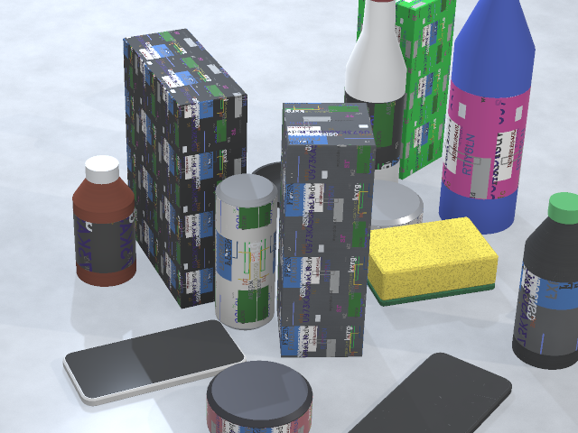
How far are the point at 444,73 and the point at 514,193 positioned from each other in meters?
0.16

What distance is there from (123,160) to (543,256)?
1.719 feet

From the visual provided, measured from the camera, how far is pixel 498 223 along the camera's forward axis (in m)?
1.46

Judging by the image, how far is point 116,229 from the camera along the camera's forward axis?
134.1 centimetres

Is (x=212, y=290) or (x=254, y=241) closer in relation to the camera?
(x=254, y=241)

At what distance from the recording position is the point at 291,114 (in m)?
1.22

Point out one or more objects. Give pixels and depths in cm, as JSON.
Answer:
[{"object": "sponge", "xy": [429, 262], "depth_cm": 135.1}, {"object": "phone", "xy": [152, 362], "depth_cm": 125.9}]

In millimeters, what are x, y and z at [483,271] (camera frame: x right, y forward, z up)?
(179, 1367, -51)

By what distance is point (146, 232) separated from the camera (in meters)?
1.40

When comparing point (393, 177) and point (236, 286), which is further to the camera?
point (393, 177)

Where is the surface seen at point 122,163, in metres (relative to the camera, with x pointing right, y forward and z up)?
(-0.175, 1.566, 0.056)

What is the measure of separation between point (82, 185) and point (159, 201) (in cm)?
7.1

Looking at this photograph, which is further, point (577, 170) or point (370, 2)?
point (577, 170)

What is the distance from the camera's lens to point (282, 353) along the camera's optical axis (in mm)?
1280

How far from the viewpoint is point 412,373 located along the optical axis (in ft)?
4.12

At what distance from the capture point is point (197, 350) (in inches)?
50.19

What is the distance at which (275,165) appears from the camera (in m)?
1.53

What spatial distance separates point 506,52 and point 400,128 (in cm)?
15.8
